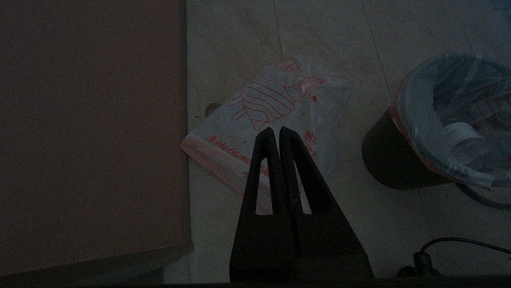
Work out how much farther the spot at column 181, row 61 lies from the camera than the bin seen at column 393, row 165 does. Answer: About 8.0 in
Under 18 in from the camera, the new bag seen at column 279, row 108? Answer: No
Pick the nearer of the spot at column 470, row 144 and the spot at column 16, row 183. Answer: The spot at column 16, row 183
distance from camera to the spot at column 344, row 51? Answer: About 36.7 in
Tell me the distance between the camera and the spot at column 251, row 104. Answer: About 26.6 in
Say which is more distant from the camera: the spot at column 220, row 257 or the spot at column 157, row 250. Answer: The spot at column 220, row 257
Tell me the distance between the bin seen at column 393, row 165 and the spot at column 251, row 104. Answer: About 14.8 in
